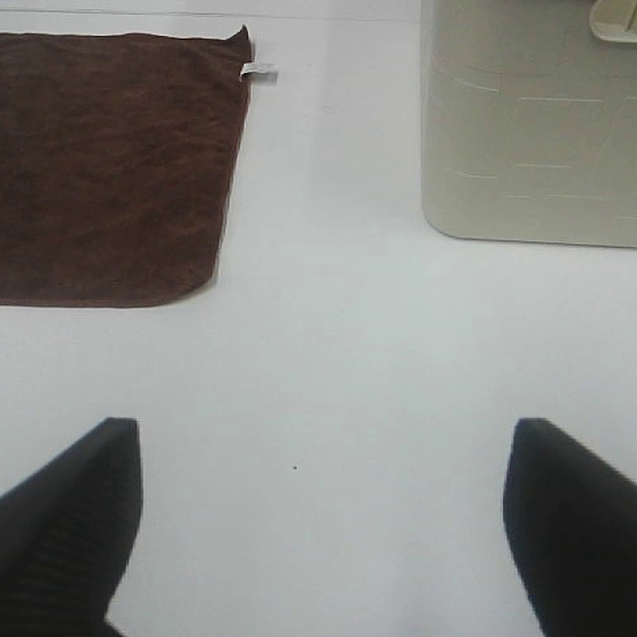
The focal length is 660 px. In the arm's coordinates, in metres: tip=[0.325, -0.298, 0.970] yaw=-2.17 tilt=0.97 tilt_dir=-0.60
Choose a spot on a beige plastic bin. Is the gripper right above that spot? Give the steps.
Beige plastic bin: pixel (576, 147)
Going straight down, the gripper lands: below the image
Error right in the image ~ 0.139 m
Error up in the image ~ 0.222 m
Image right, in the arm's axes = (cos(yaw), sin(yaw)) = (cos(-2.17), sin(-2.17)) = (-0.564, -0.826)
Image up, in the arm's axes = (-sin(yaw), cos(yaw)) = (0.826, -0.564)
Move = error right * image right + error up * image up = 0.139 * (-0.564, -0.826) + 0.222 * (0.826, -0.564) = (0.105, -0.240) m
New position = tip + move = (0.325, -0.298) + (0.105, -0.240) = (0.430, -0.538) m
Length of the move = sqrt(0.105**2 + (-0.240)**2) = 0.262 m
Lined up (within 0.02 m)? 0.262 >= 0.02, so no
